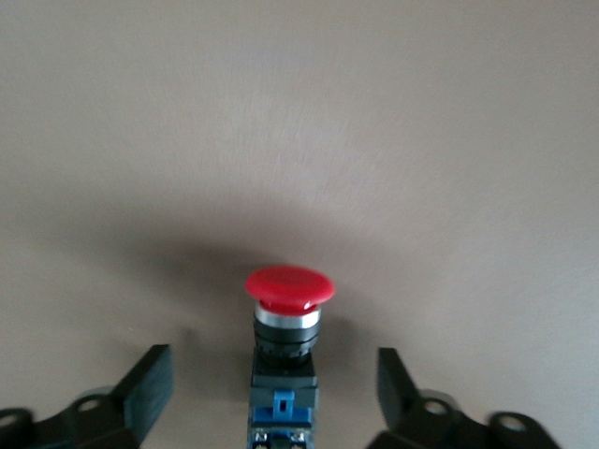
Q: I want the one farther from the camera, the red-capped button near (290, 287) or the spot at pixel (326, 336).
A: spot at pixel (326, 336)
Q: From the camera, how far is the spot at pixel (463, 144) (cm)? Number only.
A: 18.7
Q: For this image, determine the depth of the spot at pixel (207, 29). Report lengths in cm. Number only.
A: 17.0
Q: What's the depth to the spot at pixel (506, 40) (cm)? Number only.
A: 18.4
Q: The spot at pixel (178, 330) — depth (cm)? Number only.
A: 18.1
